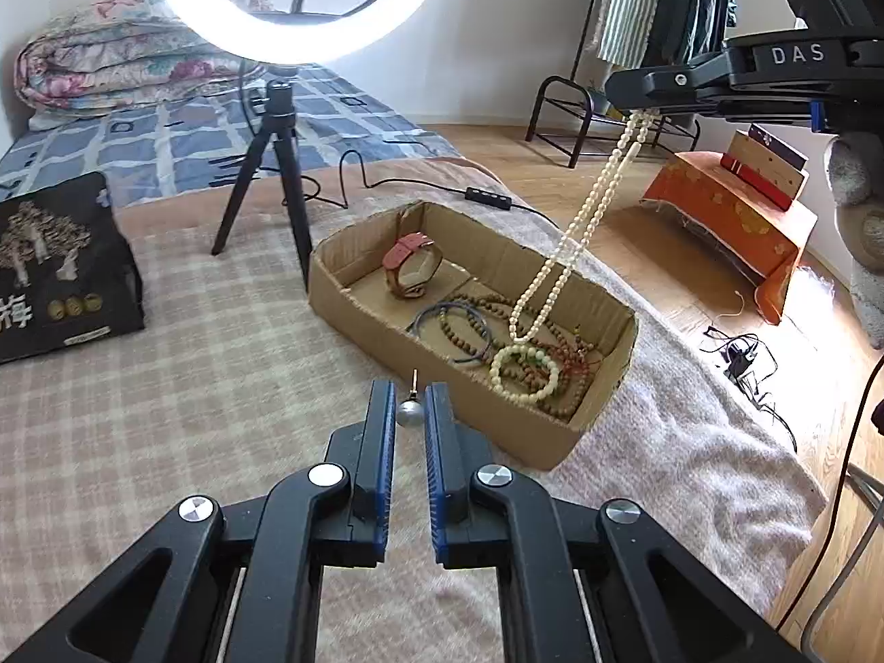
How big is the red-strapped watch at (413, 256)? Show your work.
Real size ~ 6.2 cm
Opposite edges: (393, 293), (426, 235)
Apparent size = sqrt((426 - 393)**2 + (293 - 235)**2) = 67 px
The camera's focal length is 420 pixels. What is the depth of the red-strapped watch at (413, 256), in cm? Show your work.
Distance = focal length * real size / apparent size = 420 * 6.2 / 67 = 38.9 cm
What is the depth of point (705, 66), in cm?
11.6
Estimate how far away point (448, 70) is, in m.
1.808
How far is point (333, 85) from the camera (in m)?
1.153
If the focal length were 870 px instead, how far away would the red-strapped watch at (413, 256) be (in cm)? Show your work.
Distance = focal length * real size / apparent size = 870 * 6.2 / 67 = 80.5 cm
